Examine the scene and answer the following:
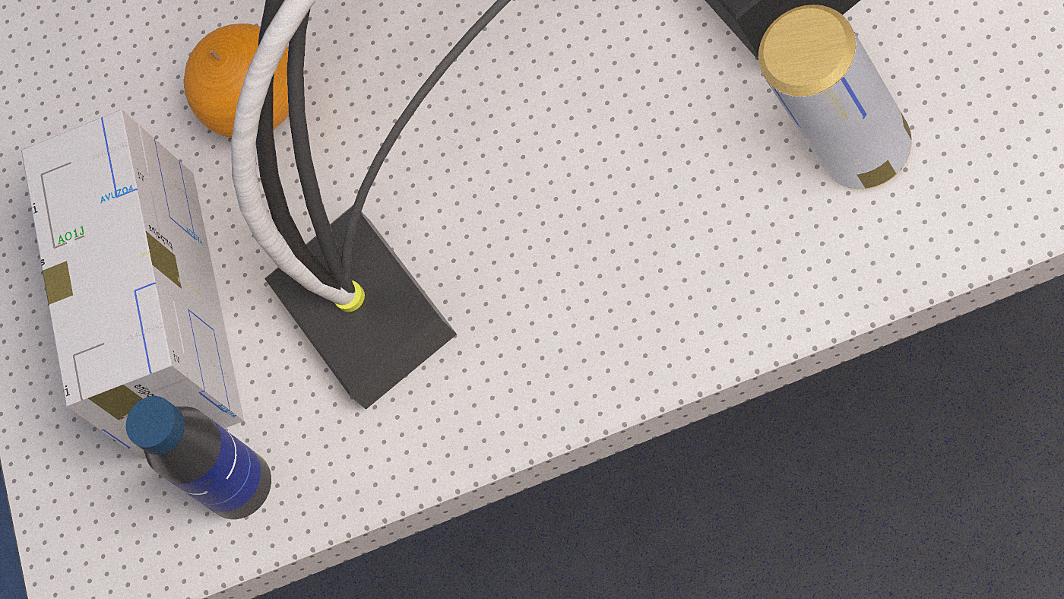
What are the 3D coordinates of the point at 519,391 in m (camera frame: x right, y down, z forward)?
(-0.007, 0.053, 1.752)

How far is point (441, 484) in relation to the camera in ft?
5.734

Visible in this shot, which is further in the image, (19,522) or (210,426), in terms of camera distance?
(19,522)

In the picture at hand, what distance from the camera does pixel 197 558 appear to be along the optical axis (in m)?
1.785

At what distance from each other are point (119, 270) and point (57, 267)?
0.041 metres

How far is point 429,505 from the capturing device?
1.747 metres

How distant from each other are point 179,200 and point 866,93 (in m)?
0.443

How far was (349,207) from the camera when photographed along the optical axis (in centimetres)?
180.5

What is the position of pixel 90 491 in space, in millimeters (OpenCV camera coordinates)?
(-263, 114, 1828)

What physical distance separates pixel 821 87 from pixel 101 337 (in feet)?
1.447

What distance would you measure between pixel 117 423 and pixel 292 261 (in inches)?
5.66

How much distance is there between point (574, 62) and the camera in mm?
1819

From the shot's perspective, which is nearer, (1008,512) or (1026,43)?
(1026,43)

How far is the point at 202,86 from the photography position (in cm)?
183.1

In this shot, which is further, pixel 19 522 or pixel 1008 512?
pixel 1008 512

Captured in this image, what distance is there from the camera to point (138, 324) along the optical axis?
174.1 cm

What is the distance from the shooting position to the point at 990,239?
1.685 meters

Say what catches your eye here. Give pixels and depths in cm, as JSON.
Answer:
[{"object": "box", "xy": [128, 276], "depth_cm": 175.5}]
